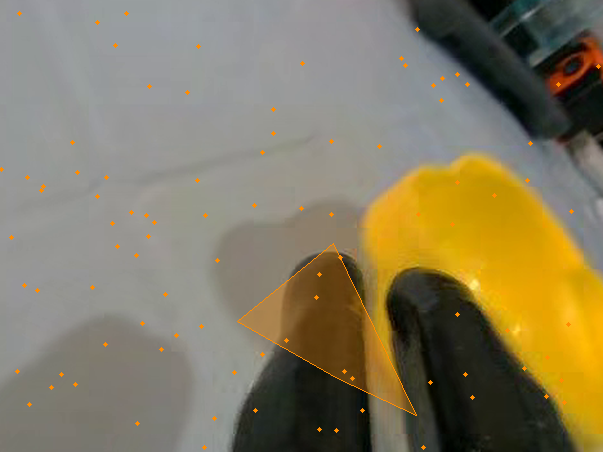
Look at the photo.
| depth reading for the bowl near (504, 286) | 22.3 cm. |
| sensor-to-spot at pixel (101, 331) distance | 12.2 cm. |
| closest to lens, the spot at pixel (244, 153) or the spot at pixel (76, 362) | The spot at pixel (76, 362). |
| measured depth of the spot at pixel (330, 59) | 28.0 cm. |
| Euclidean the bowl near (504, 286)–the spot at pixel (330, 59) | 14.8 cm. |
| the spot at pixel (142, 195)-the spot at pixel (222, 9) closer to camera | The spot at pixel (142, 195). |
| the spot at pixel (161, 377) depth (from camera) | 12.5 cm. |
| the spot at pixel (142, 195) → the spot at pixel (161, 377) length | 5.3 cm. |
